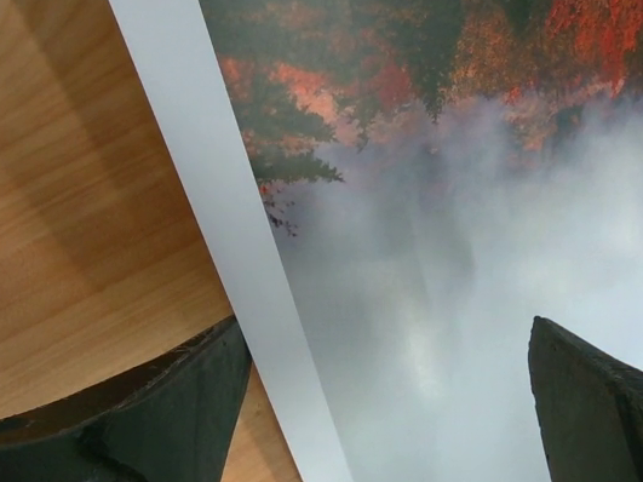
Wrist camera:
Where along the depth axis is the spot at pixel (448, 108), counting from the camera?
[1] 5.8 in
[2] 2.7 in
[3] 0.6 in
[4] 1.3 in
1
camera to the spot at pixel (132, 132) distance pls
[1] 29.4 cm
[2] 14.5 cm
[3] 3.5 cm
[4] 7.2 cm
2
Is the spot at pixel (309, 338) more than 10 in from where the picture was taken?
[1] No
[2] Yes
1
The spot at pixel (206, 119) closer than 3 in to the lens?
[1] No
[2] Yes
1
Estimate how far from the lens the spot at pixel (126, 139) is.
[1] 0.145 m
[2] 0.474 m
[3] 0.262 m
1
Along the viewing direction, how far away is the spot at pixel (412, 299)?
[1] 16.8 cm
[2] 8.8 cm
1
